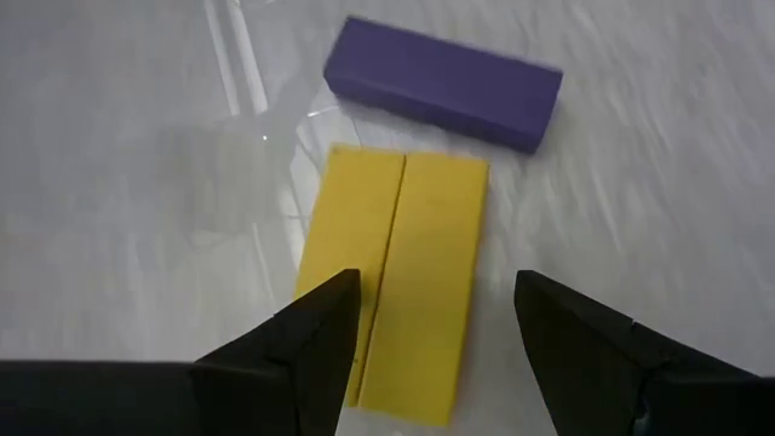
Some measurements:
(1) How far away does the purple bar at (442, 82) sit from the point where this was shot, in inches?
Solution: 5.0 in
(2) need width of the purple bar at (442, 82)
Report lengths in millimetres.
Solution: 28 mm
